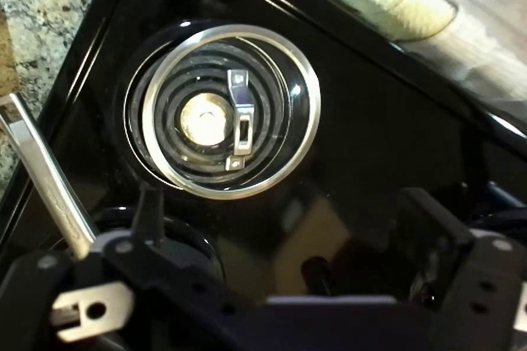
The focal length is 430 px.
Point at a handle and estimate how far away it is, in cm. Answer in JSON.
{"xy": [64, 205], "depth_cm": 32.9}
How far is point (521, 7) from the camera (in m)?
1.363
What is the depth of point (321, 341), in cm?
7.9
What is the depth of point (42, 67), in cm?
45.4
